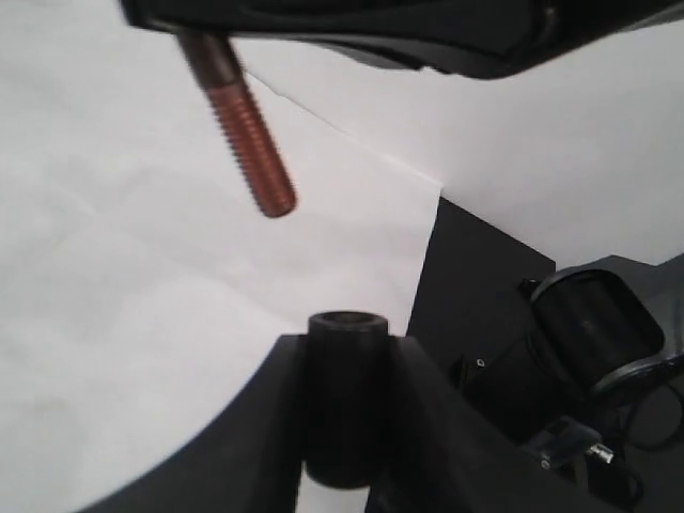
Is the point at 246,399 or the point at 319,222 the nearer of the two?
the point at 246,399

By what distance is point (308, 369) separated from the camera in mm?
106

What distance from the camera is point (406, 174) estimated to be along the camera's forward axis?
69.2 cm

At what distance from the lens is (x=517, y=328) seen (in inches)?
22.35

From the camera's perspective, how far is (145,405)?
347mm

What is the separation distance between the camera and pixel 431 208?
0.660 meters

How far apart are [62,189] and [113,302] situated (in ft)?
0.398

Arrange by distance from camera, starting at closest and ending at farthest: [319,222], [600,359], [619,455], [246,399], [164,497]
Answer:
[164,497]
[246,399]
[600,359]
[619,455]
[319,222]

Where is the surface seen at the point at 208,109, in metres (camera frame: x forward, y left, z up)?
(0.609, 0.154, 0.143)

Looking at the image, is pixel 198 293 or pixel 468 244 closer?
pixel 198 293

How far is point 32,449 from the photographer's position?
30.3 centimetres

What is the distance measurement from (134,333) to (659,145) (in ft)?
1.814

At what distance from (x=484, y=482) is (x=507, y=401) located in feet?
1.262

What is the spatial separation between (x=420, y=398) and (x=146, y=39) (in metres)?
0.680

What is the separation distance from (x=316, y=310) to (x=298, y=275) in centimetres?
4.0

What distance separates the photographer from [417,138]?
0.664 m

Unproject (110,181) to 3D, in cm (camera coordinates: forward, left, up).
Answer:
(47.1, 20.6, 4.7)

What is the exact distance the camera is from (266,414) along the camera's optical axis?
8.2 centimetres

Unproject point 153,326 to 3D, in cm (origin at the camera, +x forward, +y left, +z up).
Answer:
(38.8, 13.9, -6.8)

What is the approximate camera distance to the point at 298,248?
20.02 inches

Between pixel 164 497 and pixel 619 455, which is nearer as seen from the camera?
pixel 164 497

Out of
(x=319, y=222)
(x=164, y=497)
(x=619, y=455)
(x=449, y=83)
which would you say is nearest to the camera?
(x=164, y=497)

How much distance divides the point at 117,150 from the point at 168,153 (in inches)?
1.87
